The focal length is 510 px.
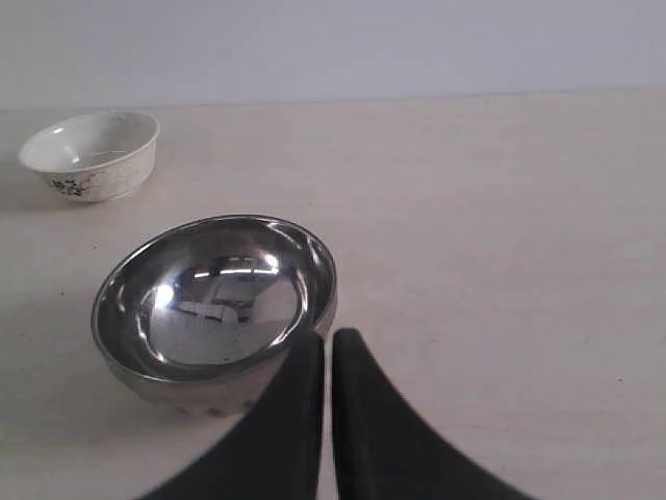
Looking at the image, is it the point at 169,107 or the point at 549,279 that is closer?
the point at 549,279

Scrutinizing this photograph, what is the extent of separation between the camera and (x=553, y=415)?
0.29m

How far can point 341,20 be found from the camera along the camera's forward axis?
61.4cm

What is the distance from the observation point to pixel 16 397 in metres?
0.32

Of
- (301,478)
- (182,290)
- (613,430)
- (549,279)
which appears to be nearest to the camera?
(301,478)

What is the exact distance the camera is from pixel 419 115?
24.81 inches

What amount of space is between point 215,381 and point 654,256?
1.117 feet

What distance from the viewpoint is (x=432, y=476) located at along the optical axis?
0.207 ft

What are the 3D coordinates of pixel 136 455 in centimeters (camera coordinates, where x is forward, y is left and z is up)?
(28.5, 10.7, -12.5)

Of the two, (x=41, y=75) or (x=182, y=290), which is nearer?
(x=182, y=290)

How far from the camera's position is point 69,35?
64.2 cm

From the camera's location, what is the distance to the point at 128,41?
0.64 metres

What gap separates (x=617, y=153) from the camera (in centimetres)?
52.4

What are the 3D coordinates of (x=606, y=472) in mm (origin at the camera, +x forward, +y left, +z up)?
(264, -140, -124)

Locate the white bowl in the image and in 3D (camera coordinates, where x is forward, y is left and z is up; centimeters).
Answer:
[92,155], at (53.7, 24.9, 7.6)

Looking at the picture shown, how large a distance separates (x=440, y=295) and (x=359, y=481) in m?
0.32

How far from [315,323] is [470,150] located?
0.34 m

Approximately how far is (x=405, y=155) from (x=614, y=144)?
0.22 metres
